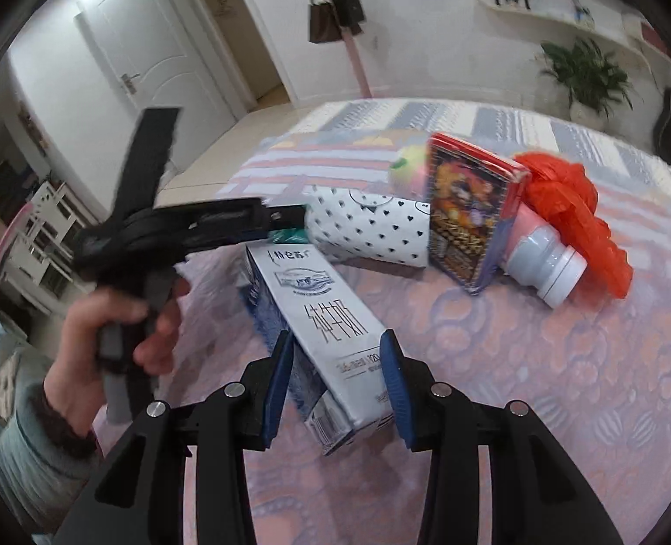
**What's the depth of the spot at pixel <288, 321> in this frame?**
The camera depth at the spot at pixel <288, 321> is 131 mm.

**Between the white bottle at <544, 267> and the spot at pixel <513, 180>, which is further from where the shot was taken?**
Comparing the white bottle at <544, 267> and the spot at pixel <513, 180>, the more distant object is the white bottle at <544, 267>.

**Tell me the distance from the viewpoint to the spot at pixel <482, 208>.**
The distance between the lens and the spot at pixel <482, 208> is 127 mm.

**please estimate depth for the spot at pixel <537, 132>**
Relative to the camera, the spot at pixel <537, 132> sits at a depth of 254 mm.

**Could you estimate how far the spot at pixel <337, 55> is from the camera?**
The spot at pixel <337, 55> is at a depth of 1277 mm.

**Does the spot at pixel <192, 187> lie farther from the camera than the spot at pixel <397, 472>? Return a boolean.**
true

